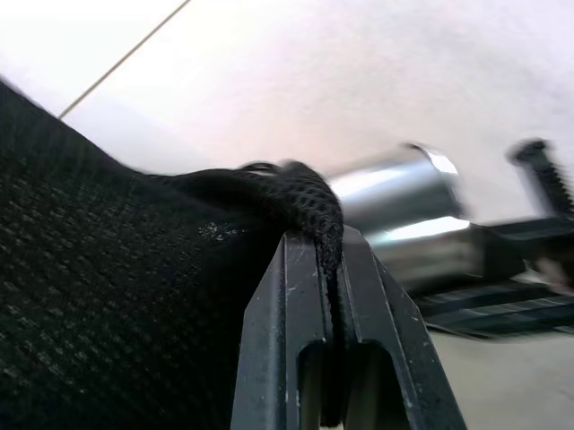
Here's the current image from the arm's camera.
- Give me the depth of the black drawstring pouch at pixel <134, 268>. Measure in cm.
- 8.2 cm
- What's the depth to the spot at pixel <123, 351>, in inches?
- 2.9 in
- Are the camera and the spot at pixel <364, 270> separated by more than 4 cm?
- yes
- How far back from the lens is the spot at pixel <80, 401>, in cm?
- 6.8 cm
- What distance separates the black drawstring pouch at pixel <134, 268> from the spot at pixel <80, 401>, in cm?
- 2.8 cm
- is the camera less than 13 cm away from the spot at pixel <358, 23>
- no
